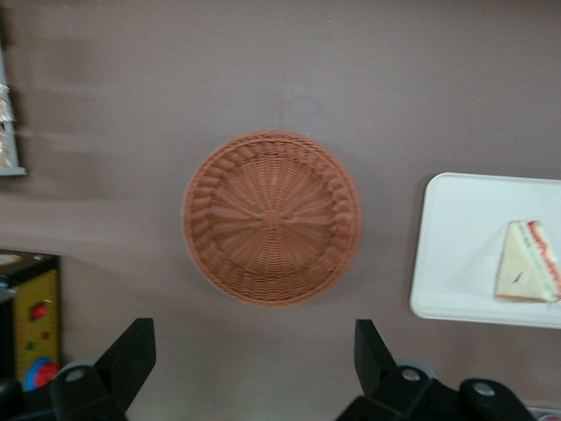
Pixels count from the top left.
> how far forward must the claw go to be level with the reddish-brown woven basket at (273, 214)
0.432 meters
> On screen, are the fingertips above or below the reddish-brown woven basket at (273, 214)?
below
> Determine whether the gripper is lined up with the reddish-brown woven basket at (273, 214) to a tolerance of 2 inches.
yep
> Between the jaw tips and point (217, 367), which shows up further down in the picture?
point (217, 367)
